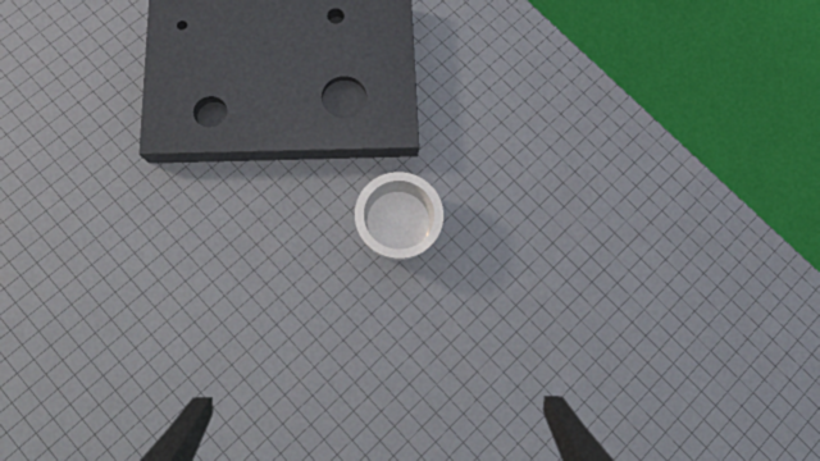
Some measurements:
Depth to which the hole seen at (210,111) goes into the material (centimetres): 0.8
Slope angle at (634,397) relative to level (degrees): 0
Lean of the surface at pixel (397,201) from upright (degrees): 90
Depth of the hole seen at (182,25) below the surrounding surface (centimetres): 0.7
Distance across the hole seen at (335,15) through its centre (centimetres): 1.0
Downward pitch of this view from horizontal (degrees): 77
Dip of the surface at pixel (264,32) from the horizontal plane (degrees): 0
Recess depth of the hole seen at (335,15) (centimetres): 0.9
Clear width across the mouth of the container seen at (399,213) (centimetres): 3.8
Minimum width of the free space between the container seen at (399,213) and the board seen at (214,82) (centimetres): 1.7
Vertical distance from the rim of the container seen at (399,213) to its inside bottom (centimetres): 1.6
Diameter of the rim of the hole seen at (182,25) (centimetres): 0.6
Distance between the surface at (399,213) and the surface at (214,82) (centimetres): 12.8
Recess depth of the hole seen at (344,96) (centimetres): 0.5
